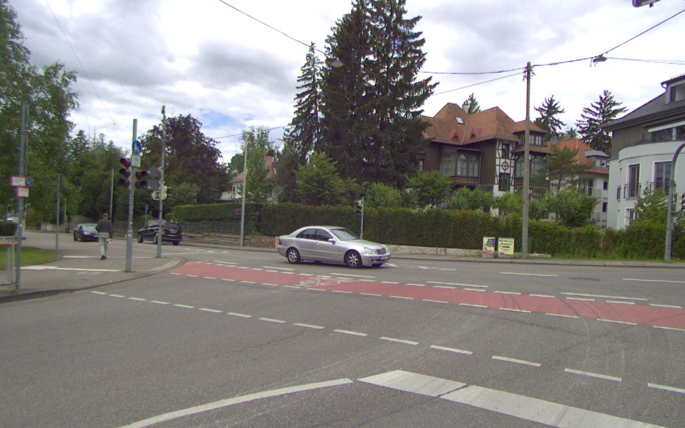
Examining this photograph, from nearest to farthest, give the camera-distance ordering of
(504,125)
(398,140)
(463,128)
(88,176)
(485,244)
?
(485,244) < (398,140) < (504,125) < (463,128) < (88,176)

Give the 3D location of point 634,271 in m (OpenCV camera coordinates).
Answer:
(9.05, 1.74, 14.67)

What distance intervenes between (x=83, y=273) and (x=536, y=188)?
43.2 m

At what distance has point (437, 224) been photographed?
27830 millimetres

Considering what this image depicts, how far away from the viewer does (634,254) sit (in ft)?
79.7

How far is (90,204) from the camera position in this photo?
60611 millimetres

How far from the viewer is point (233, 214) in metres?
35.5

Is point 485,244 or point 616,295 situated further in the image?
point 485,244

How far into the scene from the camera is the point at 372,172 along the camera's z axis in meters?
42.5

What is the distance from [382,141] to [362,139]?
300 cm

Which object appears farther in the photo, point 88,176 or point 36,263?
point 88,176

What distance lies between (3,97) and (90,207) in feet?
145

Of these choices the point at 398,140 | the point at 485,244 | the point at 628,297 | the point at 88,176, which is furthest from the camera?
the point at 88,176

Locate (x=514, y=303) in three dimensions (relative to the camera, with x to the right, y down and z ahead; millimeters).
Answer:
(3041, 1531, 8261)

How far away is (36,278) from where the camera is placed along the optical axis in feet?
33.1

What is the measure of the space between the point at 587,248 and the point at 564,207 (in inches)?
534

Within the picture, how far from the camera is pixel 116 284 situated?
10.2 meters

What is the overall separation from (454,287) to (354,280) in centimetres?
241

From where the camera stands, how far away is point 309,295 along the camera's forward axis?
8.82 metres

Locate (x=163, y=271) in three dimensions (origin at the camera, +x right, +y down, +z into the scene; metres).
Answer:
(-5.03, 1.54, 12.46)

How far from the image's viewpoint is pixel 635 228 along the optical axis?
2452 centimetres

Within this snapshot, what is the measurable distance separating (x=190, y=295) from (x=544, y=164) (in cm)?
4344
